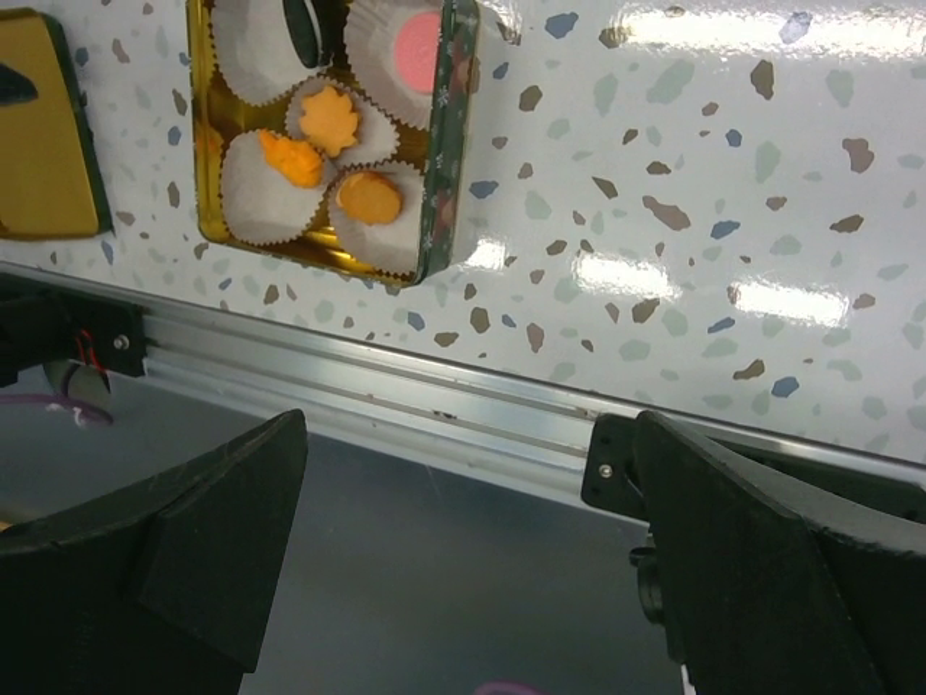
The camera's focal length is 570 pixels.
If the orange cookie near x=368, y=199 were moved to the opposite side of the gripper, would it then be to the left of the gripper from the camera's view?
no
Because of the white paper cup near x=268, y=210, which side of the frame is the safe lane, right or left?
right
